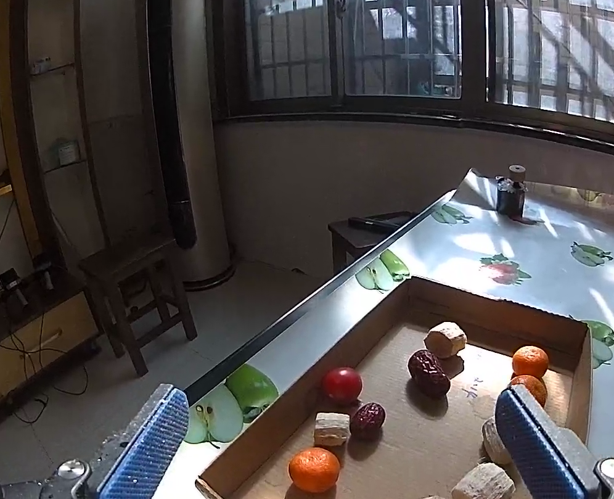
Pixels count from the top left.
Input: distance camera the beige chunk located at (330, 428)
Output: about 0.24 meters
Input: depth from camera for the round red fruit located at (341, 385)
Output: about 0.28 meters
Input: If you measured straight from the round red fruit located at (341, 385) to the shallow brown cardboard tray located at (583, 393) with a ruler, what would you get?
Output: about 0.20 meters
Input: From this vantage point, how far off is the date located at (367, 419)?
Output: about 0.25 meters
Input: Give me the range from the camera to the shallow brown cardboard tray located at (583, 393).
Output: about 0.22 meters
